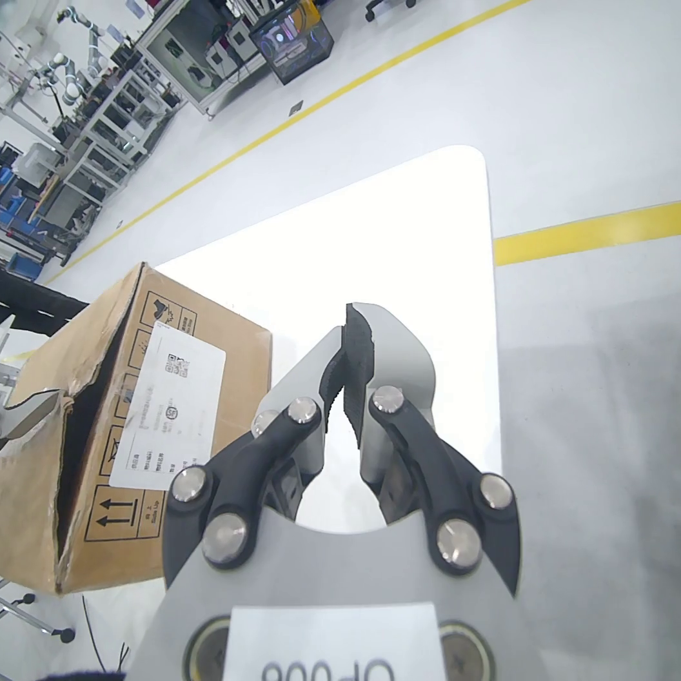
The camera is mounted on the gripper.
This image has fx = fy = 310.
How long is the white label at (x=173, y=410) from one end to the other in cm?
12.4 centimetres.
What would you say the width of the white label at (x=173, y=410) is in cm?
7.1 centimetres.
Where along the depth axis is the white label at (x=173, y=410), counting from the camera in cm?
24.7 centimetres.
